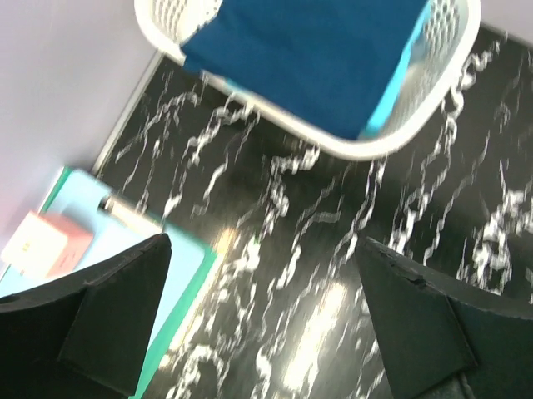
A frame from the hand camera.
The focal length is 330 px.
- If the robot moves its gripper to the left, does the gripper head toward the blue cloth at 321,58?
- No.
- To back off from the white basket at 167,21, should the gripper slide right or left?
- Right.
